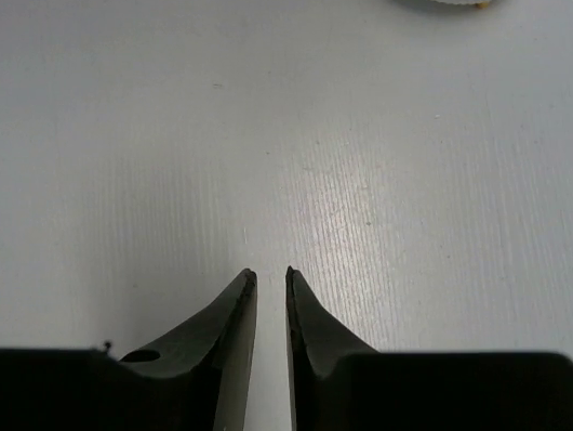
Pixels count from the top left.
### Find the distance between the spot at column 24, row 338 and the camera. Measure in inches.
approx. 10.4 in

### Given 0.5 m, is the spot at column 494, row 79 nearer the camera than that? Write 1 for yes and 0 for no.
1

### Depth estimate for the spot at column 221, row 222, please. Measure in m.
approx. 0.281 m

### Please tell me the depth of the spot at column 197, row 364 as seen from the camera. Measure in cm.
approx. 6.8 cm

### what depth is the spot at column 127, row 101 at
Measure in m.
approx. 0.289 m

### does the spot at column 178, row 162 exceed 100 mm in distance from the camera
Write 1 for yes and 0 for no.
1

